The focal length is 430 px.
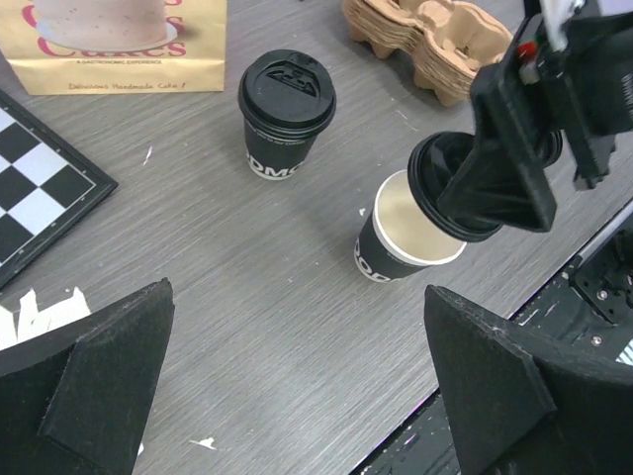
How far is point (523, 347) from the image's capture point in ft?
0.291

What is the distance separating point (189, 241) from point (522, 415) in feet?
1.263

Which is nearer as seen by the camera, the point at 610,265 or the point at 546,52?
the point at 546,52

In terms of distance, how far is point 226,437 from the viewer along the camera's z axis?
372 mm

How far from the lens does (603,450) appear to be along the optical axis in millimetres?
63

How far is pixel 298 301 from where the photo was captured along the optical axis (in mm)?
431

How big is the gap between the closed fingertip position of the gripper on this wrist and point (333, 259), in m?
0.307

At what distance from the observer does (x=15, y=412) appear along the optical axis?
2.62 inches

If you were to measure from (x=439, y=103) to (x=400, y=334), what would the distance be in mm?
314

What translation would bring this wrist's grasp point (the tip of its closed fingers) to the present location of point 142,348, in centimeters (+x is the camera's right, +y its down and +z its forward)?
(-4.3, 1.3, -3.0)

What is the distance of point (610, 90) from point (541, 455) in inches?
7.71

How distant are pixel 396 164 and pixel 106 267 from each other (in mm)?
339

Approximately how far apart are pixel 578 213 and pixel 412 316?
0.277 meters

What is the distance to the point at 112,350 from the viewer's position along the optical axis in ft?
0.331

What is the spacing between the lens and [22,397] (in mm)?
68

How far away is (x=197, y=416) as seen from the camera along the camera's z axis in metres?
0.373

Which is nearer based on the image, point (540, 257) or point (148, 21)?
point (148, 21)

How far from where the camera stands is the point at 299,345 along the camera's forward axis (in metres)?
0.415

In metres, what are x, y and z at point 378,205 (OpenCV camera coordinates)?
(0.052, -0.027, 0.365)

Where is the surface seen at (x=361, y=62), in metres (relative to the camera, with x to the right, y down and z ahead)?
(0.059, -0.230, 0.566)

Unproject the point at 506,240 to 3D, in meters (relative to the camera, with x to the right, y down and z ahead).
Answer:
(0.225, 0.004, 0.511)

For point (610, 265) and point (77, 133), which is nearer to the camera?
point (77, 133)

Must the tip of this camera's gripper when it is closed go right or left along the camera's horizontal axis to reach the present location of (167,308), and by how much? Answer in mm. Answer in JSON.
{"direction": "left", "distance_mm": 44}

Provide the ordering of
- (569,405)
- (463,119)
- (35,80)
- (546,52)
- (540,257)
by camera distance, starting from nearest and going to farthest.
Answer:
(569,405) < (546,52) < (35,80) < (540,257) < (463,119)

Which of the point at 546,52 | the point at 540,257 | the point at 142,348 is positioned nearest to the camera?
the point at 142,348

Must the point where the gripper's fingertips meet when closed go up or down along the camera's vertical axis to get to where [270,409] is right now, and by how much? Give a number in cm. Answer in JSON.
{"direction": "down", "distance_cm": 13.8}

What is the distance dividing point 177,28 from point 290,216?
0.213m
